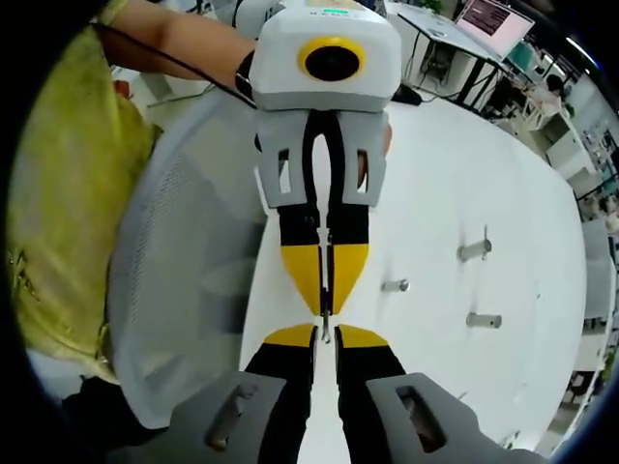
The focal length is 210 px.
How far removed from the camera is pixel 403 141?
0.33m

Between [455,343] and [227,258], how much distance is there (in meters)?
0.36

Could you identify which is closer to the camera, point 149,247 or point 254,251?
point 149,247

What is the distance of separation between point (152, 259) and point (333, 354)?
24.5 centimetres

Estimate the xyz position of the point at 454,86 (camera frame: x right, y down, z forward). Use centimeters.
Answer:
(119.4, -133.3, 115.3)

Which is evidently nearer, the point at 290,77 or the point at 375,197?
the point at 290,77

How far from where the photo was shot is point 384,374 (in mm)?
59

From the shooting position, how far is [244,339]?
239mm

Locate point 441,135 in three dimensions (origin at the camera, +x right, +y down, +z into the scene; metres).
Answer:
(0.257, -0.212, 0.340)

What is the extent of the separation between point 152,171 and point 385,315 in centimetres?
32.9

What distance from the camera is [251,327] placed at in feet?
0.80

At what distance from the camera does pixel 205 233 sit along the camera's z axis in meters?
0.23

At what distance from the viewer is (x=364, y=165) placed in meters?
0.11

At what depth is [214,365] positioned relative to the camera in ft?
0.69

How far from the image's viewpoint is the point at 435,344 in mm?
234

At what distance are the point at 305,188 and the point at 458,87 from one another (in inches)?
82.10

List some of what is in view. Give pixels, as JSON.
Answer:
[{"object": "thin cotter pin", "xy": [326, 326]}]

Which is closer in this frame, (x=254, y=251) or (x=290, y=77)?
(x=290, y=77)
